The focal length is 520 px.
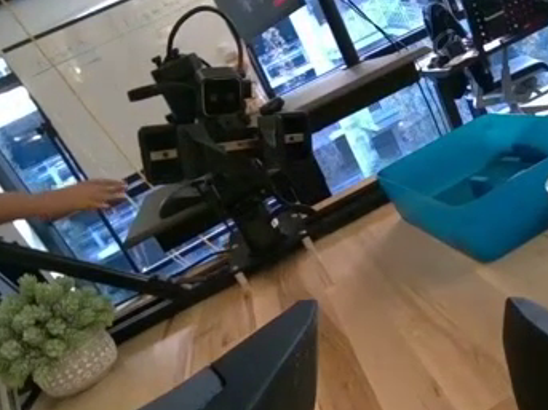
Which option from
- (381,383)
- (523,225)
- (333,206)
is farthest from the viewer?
(333,206)

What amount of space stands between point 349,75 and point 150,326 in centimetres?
85.9

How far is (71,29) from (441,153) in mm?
3004

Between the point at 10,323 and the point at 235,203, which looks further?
the point at 235,203

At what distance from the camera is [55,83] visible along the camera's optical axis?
3265 millimetres

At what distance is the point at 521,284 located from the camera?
410mm

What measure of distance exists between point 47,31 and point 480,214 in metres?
3.292

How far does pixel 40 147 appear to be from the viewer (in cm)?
360.2

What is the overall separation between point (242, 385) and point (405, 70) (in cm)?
120.8

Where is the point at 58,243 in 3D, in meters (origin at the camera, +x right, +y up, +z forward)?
(-1.387, -0.260, 3.685)

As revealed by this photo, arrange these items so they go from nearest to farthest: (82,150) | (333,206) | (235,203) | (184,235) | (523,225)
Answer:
1. (523,225)
2. (235,203)
3. (333,206)
4. (184,235)
5. (82,150)

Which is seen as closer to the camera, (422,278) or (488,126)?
(422,278)

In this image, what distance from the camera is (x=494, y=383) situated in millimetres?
325

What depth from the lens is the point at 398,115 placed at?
10.729 ft

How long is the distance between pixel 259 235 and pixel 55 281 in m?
0.262

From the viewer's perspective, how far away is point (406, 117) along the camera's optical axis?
10.752 feet

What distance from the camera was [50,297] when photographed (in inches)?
25.80

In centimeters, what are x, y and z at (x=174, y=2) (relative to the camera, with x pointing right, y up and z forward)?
(-54.6, 115.9, 317.2)

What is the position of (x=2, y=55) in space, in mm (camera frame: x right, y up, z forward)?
(-1498, 838, 3266)

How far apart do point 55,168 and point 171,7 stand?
1.301 m

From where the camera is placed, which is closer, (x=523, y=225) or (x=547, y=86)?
(x=523, y=225)

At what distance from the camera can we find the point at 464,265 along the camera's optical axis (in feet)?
1.606

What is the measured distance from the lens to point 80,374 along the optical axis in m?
0.659
